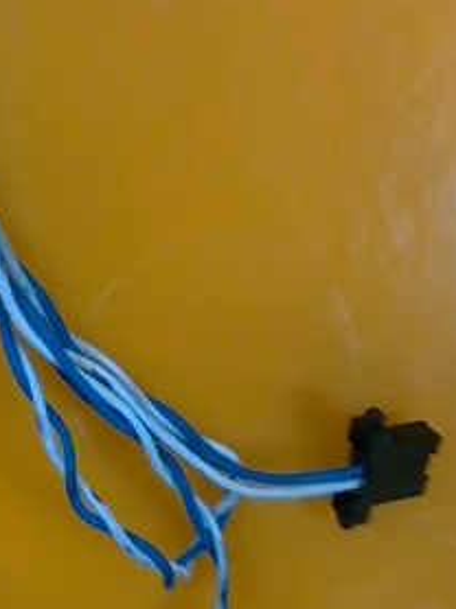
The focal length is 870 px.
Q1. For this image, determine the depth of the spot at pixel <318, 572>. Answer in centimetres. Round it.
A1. 11

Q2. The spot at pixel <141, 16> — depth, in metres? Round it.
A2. 0.09

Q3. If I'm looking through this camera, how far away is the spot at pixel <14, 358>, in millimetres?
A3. 93

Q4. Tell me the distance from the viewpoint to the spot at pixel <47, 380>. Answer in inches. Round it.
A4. 4

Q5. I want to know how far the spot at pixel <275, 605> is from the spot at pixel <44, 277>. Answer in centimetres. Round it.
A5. 5

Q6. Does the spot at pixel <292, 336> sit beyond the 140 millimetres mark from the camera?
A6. no

